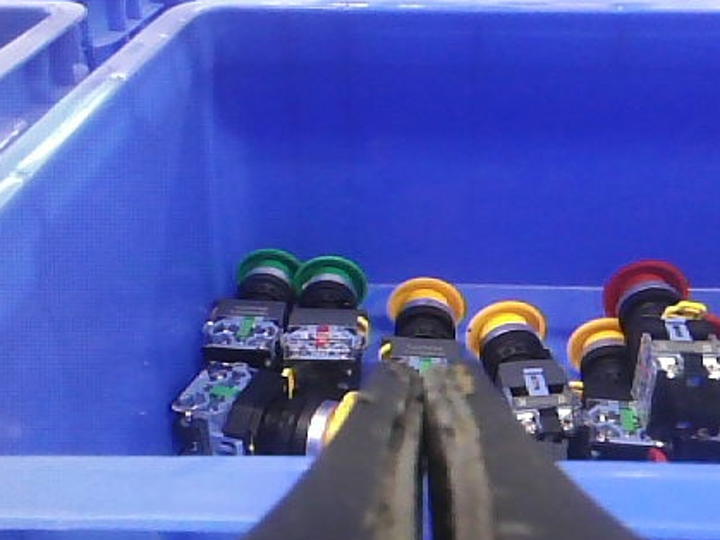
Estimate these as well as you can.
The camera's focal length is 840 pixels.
Which is nearer to us in this shot, pixel 447,122 or pixel 183,437?
Pixel 183,437, I think.
Which is nearer to us in this shot, the yellow button located at 427,301 or pixel 579,527?
Pixel 579,527, I think.
Which is nearer to us in this shot, pixel 45,274 or pixel 299,147?
Pixel 45,274, I think.
Which is nearer to us in this shot, pixel 617,494 or the red button located at 643,274?
Pixel 617,494, I think.
distance camera pixel 325,78
Depth: 41.4cm.
What's the spatial distance between the yellow button located at 427,301 and the red button located at 643,274?
Looks like 10.2cm.
Find the real distance, not the image one, between pixel 183,437 and pixel 617,494.
Somewhere around 24.6cm.
